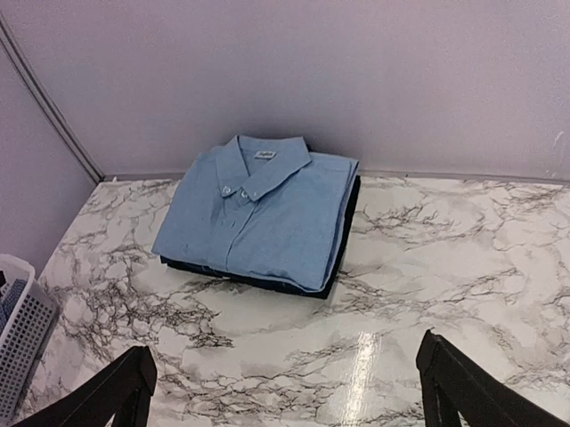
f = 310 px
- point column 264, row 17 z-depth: 0.376 meters
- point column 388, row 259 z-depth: 0.406 meters
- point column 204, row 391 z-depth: 0.340 meters
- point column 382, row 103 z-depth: 0.432 meters
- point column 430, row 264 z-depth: 0.380 meters
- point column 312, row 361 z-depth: 0.340 meters
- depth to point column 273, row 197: 0.429 meters
